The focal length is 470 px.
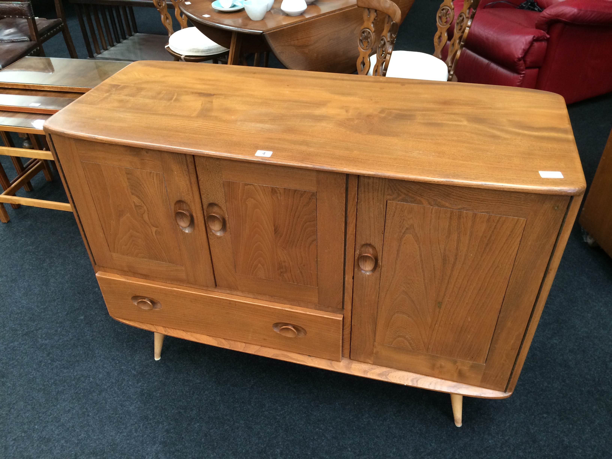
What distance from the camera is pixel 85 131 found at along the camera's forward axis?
1045 millimetres

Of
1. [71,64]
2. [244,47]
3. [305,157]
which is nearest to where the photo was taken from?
[305,157]

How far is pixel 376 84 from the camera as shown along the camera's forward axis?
4.05 ft

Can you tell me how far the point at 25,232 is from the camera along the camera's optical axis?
204 centimetres

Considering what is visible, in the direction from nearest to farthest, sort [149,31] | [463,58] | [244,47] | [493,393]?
[493,393]
[244,47]
[463,58]
[149,31]

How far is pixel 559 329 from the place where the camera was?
1557mm

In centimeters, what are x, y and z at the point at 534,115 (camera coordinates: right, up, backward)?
(52, 26, -105)

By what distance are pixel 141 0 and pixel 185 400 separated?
280 cm

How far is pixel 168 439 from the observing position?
1.30 meters

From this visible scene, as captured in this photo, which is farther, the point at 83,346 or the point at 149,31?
the point at 149,31

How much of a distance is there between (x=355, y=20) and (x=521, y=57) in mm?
922

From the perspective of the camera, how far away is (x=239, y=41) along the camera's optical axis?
7.46 ft

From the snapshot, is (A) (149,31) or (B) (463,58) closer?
(B) (463,58)

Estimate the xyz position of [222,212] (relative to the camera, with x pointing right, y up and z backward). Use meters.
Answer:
(-0.19, 0.04, -1.08)

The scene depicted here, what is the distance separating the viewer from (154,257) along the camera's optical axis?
1.22m

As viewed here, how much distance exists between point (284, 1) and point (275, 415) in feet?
5.87

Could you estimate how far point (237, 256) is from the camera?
44.8 inches

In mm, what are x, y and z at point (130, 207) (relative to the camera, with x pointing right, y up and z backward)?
(-432, 54, -1146)

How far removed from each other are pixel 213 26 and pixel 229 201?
146 centimetres

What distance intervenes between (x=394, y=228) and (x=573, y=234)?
1.35 meters

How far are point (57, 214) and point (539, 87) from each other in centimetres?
260

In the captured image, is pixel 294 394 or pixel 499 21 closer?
pixel 294 394

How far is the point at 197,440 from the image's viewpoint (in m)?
1.30
